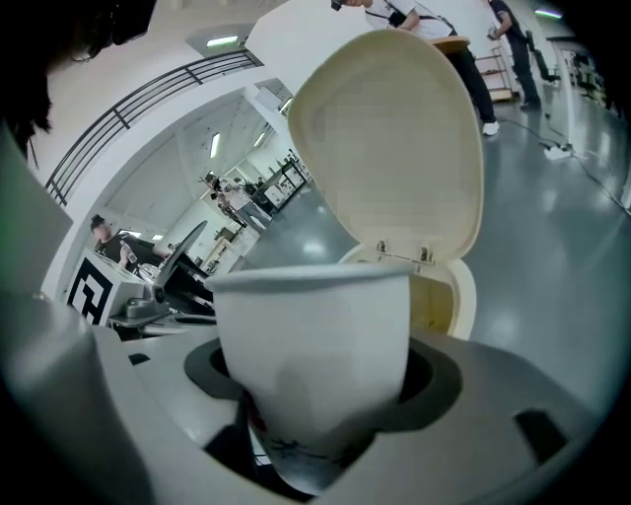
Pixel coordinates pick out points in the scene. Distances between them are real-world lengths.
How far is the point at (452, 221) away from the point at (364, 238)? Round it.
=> 14 centimetres
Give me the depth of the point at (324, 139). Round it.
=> 14 centimetres
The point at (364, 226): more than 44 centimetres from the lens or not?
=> no
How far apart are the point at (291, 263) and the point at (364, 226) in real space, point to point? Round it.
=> 109 centimetres
